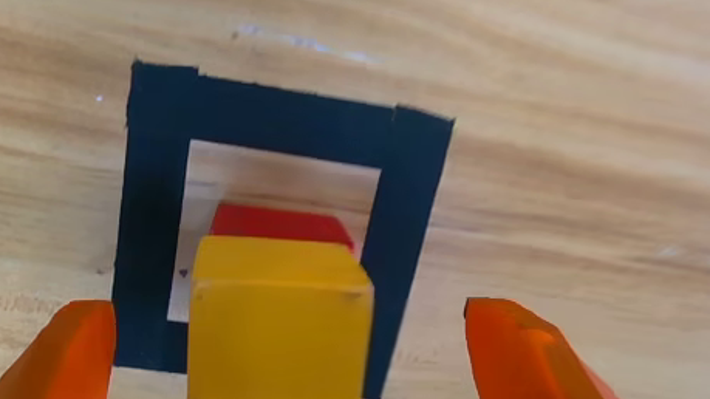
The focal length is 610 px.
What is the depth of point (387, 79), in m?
0.189
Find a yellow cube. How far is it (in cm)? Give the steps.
Pixel: (279, 316)
Edge pixels: (190, 339), (367, 349)
Size in pixels = sqrt((367 - 190)**2 + (349 - 339)**2) = 177 px
Real size ~ 3.8 cm
Depth = focal length * real size / size in pixels = 610 * 3.8 / 177 = 13.1 cm
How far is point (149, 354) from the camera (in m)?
0.216
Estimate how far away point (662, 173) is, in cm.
20.0
